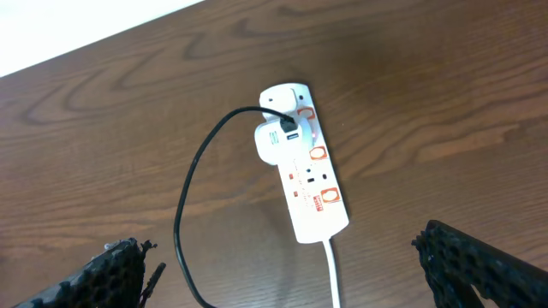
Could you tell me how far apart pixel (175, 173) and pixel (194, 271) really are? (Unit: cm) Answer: 14.2
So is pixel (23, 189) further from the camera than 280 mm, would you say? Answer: Yes
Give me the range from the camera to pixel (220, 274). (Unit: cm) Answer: 36.8
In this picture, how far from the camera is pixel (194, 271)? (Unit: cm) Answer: 37.5
